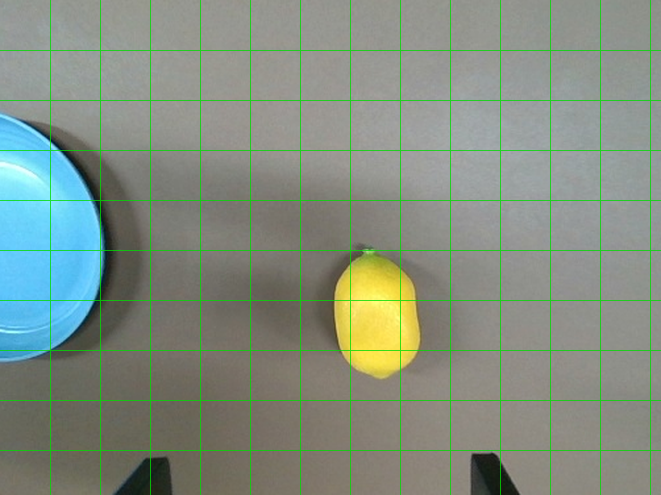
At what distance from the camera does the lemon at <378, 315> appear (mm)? 327 millimetres.
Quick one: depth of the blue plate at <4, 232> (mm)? 419 millimetres.
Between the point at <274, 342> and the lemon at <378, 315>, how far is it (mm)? 115 millimetres.
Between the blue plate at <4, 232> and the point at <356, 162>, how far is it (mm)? 287 millimetres.
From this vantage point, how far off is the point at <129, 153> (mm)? 403 millimetres.
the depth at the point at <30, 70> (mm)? 405 millimetres.
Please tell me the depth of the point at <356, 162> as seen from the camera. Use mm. 377 millimetres.
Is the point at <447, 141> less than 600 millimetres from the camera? Yes.
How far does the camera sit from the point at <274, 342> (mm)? 406 millimetres.
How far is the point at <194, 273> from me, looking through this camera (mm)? 408 millimetres.
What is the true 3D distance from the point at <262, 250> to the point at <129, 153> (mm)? 127 millimetres.
